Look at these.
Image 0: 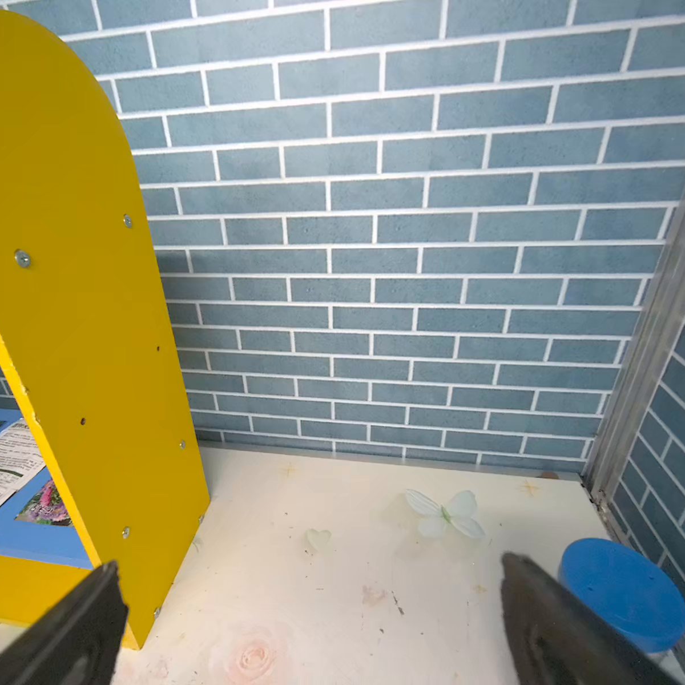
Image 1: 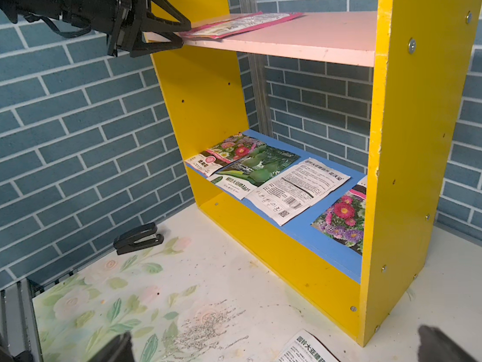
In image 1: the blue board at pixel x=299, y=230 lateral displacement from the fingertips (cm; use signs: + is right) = +4.6
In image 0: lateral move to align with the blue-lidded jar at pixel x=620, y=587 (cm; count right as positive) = +22.1
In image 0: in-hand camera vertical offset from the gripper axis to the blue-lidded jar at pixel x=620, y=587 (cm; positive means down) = +16.7
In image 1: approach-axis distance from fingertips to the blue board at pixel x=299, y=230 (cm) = 31.5
